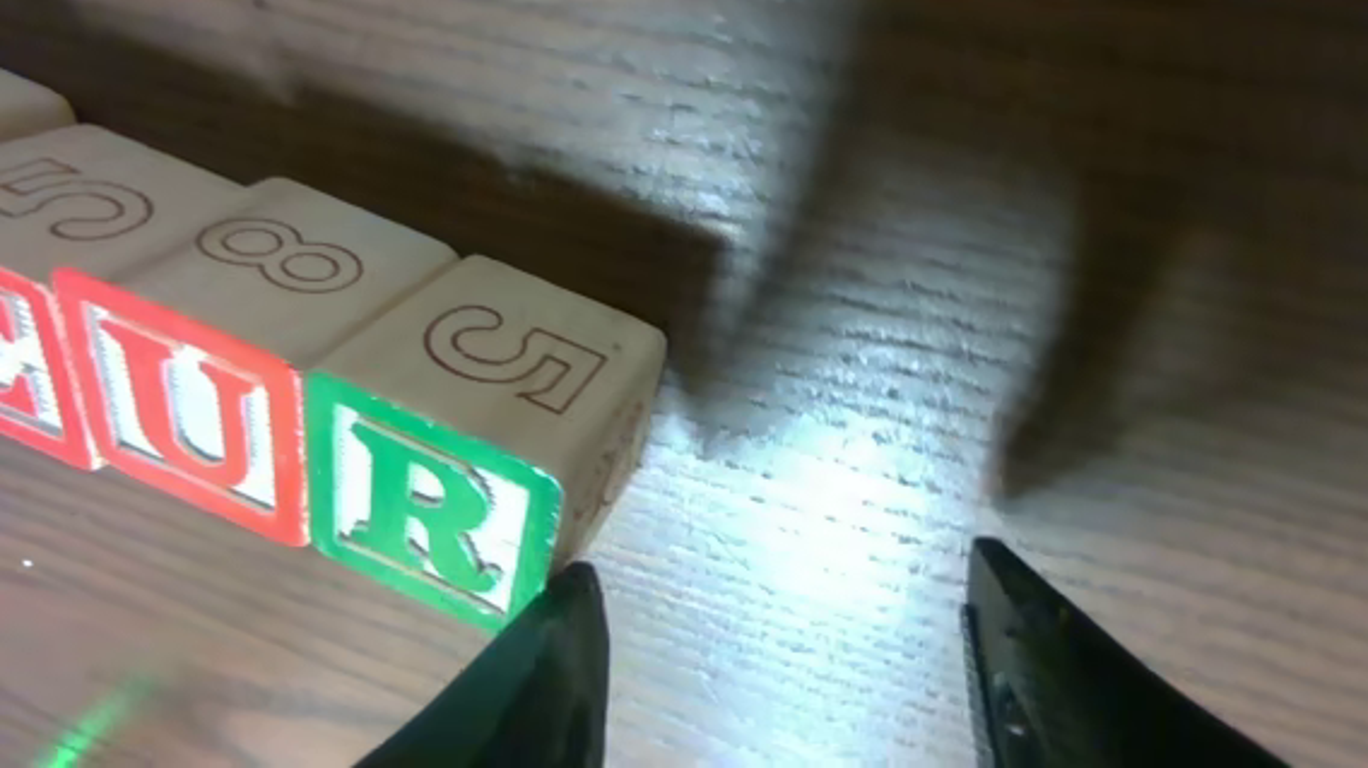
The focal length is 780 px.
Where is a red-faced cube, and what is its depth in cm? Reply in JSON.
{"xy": [201, 331], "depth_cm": 8.0}
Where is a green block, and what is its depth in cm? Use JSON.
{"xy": [437, 514], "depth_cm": 8.2}
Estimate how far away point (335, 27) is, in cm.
9.4
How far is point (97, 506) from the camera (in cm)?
16.1
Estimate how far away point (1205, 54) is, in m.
0.073
